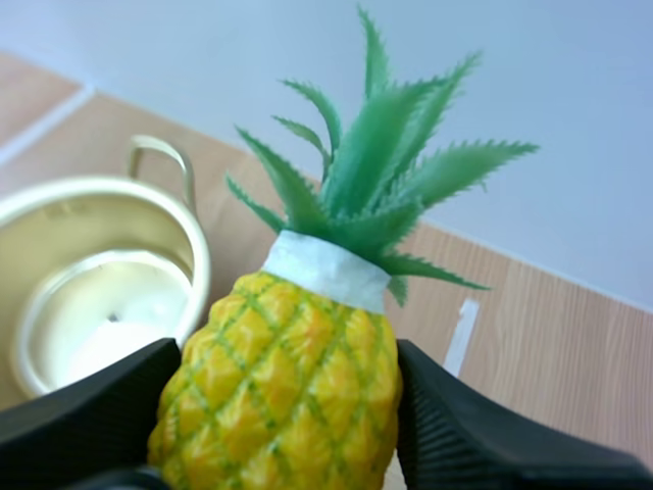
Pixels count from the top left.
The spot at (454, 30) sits 217 millimetres from the camera.
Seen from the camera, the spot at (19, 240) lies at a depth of 266 millimetres.
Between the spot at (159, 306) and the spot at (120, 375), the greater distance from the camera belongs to the spot at (159, 306).
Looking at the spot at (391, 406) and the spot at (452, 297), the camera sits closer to the spot at (391, 406).
